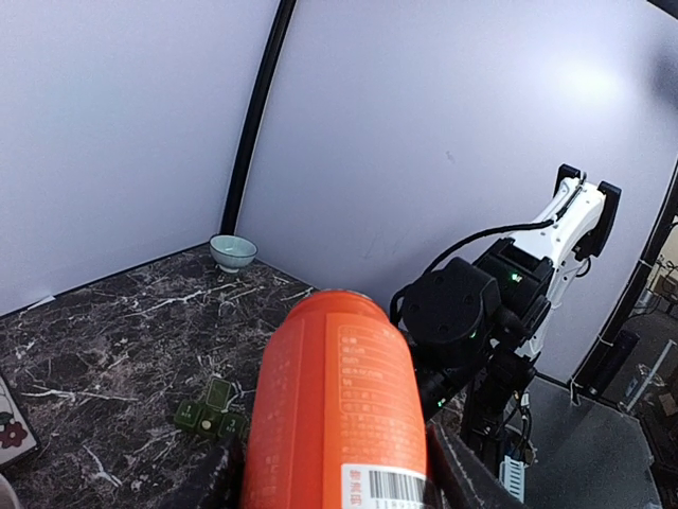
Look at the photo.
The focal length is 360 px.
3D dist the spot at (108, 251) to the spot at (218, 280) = 0.25 m
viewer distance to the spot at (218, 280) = 0.77 m
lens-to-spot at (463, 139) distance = 0.72 m
